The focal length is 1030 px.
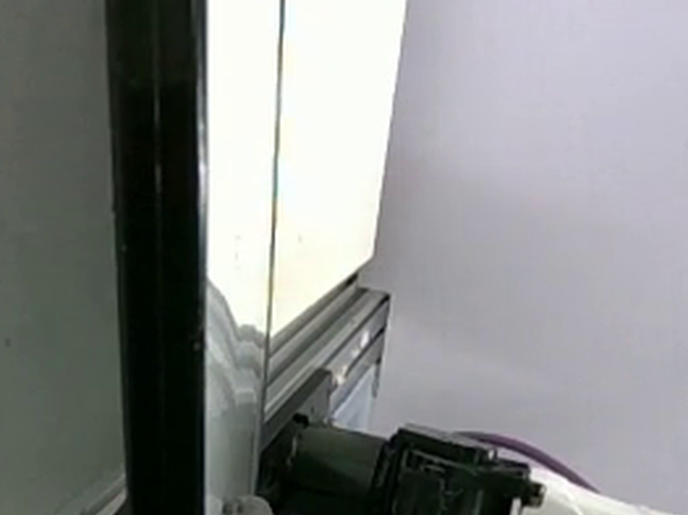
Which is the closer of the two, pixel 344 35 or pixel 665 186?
pixel 344 35

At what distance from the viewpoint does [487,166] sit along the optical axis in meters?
0.84

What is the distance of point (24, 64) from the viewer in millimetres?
276

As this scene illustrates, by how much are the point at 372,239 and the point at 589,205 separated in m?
0.17

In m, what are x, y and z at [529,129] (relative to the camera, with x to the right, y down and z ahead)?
(0.140, -0.096, 0.829)

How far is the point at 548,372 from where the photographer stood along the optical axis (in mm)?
861

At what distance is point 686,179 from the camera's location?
809 millimetres

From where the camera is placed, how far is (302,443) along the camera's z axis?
0.59 metres

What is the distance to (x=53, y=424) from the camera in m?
0.32

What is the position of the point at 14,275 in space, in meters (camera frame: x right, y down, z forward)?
(-0.093, 0.005, 0.284)

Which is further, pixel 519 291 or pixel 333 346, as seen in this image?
pixel 519 291

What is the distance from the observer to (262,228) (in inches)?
20.14

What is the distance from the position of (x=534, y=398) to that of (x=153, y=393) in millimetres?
822

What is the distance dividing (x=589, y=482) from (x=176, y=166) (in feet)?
2.79

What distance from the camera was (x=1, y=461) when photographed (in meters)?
0.29

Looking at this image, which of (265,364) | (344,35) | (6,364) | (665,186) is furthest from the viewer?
(665,186)

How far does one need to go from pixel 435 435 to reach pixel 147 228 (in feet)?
1.72

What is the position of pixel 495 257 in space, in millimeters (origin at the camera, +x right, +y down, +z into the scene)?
(120, 2, 854)

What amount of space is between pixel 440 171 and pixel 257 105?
401 millimetres

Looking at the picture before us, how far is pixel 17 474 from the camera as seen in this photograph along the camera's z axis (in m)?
0.30

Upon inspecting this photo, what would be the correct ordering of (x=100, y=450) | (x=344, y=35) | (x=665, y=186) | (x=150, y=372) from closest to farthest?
(x=150, y=372) < (x=100, y=450) < (x=344, y=35) < (x=665, y=186)
